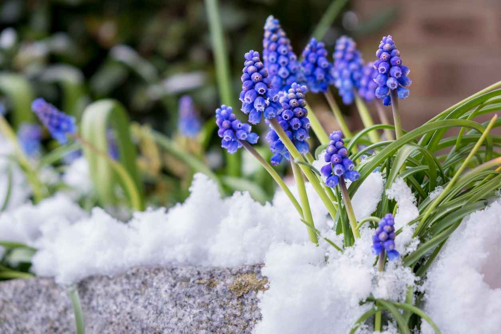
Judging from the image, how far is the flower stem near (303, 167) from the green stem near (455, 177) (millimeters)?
78
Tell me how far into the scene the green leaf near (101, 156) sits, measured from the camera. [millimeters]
598
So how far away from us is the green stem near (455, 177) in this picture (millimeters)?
338
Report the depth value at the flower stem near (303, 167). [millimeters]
377
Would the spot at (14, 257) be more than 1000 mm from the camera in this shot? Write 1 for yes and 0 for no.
0
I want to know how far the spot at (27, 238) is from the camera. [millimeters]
530
